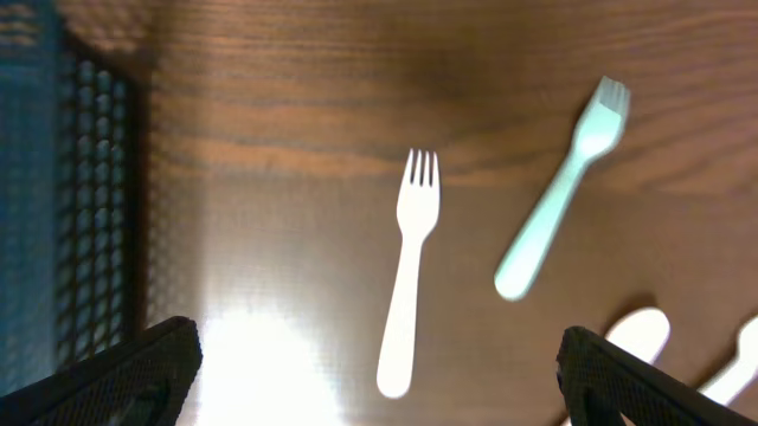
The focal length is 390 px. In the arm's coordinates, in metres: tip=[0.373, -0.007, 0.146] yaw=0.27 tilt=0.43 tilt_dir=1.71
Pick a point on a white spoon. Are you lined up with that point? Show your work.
White spoon: at (641, 330)
Going straight down, the gripper lands at: (362, 265)
Gap right in the picture ≈ 0.186 m
Gap up in the picture ≈ -0.044 m
Picture right, in the arm's axes = (cos(yaw), sin(yaw)) = (cos(0.27), sin(0.27)) = (0.964, 0.267)
Picture up, in the arm's axes = (-sin(yaw), cos(yaw)) = (-0.267, 0.964)
Move = gap right × picture right + gap up × picture up = 0.186 × (0.964, 0.267) + (-0.044) × (-0.267, 0.964) = (0.191, 0.007) m
Goal = tip + move = (0.373, -0.007) + (0.191, 0.007) = (0.564, 0.000) m
Length of the move = √(0.191² + 0.007²) = 0.191 m
Lined up (within 0.02 m)? 0.191 ≥ 0.02, so no
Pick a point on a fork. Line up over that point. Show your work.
Fork: at (419, 187)
Going straight down, the gripper lands at: (362, 265)
Gap right in the picture ≈ 0.038 m
Gap up in the picture ≈ 0.051 m
Picture right, in the arm's axes = (cos(yaw), sin(yaw)) = (cos(0.27), sin(0.27)) = (0.964, 0.267)
Picture up, in the arm's axes = (-sin(yaw), cos(yaw)) = (-0.267, 0.964)
Move = gap right × picture right + gap up × picture up = 0.038 × (0.964, 0.267) + 0.051 × (-0.267, 0.964) = (0.023, 0.059) m
Goal = tip + move = (0.373, -0.007) + (0.023, 0.059) = (0.396, 0.052) m
Length of the move = √(0.023² + 0.059²) = 0.063 m
Lined up already (within 0.02 m)? 0.063 ≥ 0.02, so no
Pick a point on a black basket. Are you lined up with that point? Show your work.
Black basket: at (72, 126)
Going straight down, the gripper lands at: (362, 265)
Gap right in the picture ≈ -0.136 m
Gap up in the picture ≈ 0.074 m
Picture right, in the arm's axes = (cos(yaw), sin(yaw)) = (cos(0.27), sin(0.27)) = (0.964, 0.267)
Picture up, in the arm's axes = (-sin(yaw), cos(yaw)) = (-0.267, 0.964)
Move = gap right × picture right + gap up × picture up = -0.136 × (0.964, 0.267) + 0.074 × (-0.267, 0.964) = (-0.151, 0.035) m
Goal = tip + move = (0.373, -0.007) + (-0.151, 0.035) = (0.222, 0.028) m
Length of the move = √((-0.151)² + 0.035²) = 0.155 m
Lined up (within 0.02 m)? 0.155 ≥ 0.02, so no
